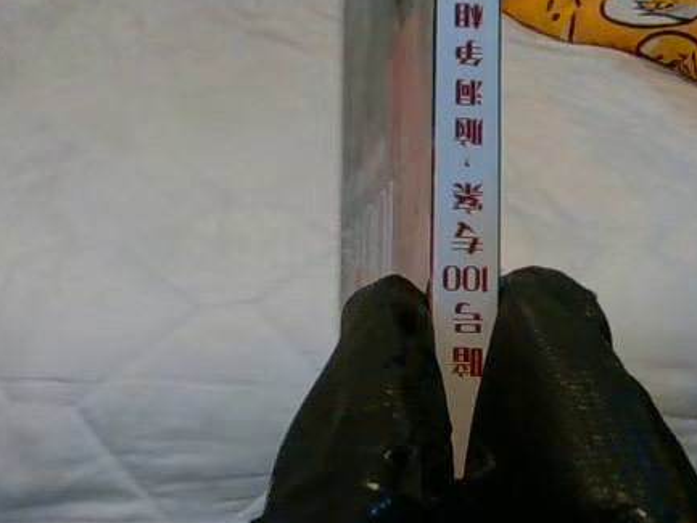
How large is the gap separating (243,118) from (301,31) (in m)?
0.274

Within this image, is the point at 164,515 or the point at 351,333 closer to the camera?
the point at 351,333

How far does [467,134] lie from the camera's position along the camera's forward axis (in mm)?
77

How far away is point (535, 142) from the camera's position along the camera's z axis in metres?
0.596

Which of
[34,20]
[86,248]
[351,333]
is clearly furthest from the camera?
[34,20]

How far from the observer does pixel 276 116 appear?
0.652m

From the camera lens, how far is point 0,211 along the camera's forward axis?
507mm

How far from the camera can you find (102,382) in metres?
0.400

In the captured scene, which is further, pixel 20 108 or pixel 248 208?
pixel 20 108

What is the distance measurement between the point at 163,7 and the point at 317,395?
99.4 cm

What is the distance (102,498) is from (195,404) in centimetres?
6.9

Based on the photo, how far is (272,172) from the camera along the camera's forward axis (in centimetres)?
55.9

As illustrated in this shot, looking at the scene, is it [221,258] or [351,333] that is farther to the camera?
[221,258]

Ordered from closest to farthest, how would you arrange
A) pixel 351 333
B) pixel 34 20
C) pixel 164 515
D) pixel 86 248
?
pixel 351 333 < pixel 164 515 < pixel 86 248 < pixel 34 20

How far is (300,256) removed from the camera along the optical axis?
0.465 meters

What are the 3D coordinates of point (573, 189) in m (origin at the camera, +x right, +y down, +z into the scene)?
(0.187, -0.060, 0.528)

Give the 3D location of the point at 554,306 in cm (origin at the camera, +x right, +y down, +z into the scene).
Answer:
(2.3, 0.5, 7.2)

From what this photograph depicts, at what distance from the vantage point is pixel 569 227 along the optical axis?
48.5cm

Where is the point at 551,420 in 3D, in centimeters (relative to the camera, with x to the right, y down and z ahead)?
(1.9, 1.5, 6.2)

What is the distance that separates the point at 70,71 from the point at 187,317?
1.512 ft

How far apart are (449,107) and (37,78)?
76.8 centimetres

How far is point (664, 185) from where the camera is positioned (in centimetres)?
52.8

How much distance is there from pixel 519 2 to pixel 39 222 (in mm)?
713
